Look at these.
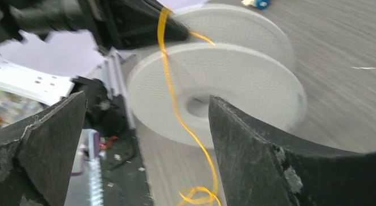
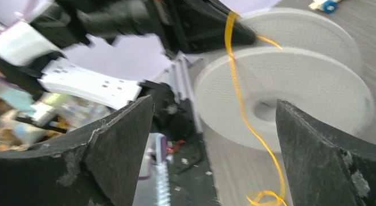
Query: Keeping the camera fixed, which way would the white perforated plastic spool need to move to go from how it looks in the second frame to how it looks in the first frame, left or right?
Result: Left
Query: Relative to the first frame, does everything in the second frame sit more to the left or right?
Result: Right
